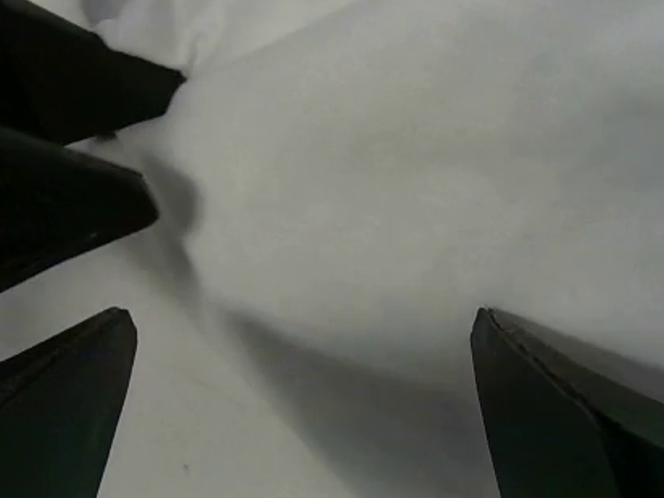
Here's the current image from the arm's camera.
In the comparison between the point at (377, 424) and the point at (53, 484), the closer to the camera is the point at (53, 484).
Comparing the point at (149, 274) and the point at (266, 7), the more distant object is the point at (149, 274).
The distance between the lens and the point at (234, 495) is 0.26 m.
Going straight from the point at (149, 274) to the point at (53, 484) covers 0.18 m.
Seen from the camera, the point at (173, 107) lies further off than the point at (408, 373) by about 0.06 m.
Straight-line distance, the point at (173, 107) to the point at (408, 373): 0.15 m.
